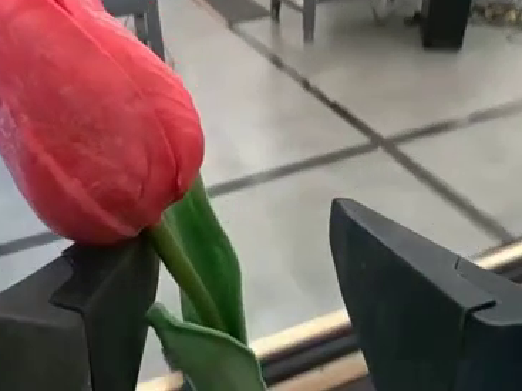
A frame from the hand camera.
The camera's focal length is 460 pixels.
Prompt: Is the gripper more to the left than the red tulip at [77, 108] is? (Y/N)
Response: N.

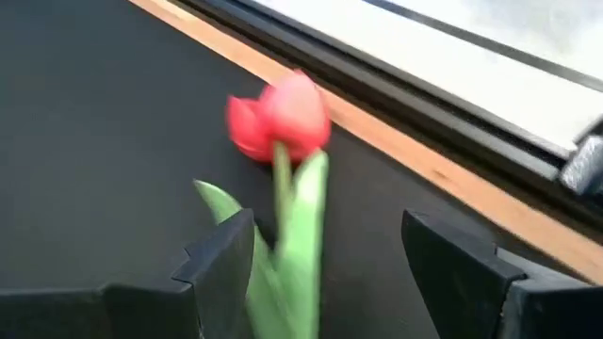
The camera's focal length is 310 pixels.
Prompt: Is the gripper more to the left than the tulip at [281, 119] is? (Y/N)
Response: N.

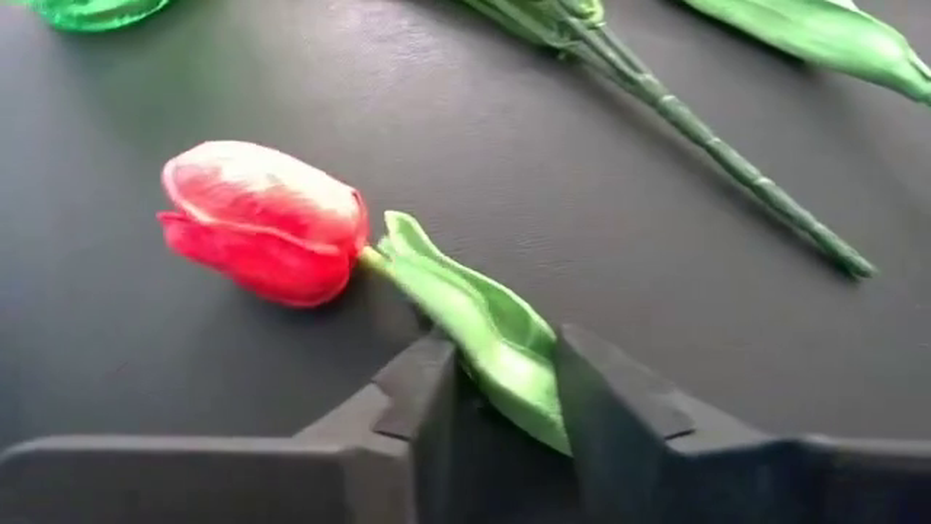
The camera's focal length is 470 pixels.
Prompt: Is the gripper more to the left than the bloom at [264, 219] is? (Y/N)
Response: N.

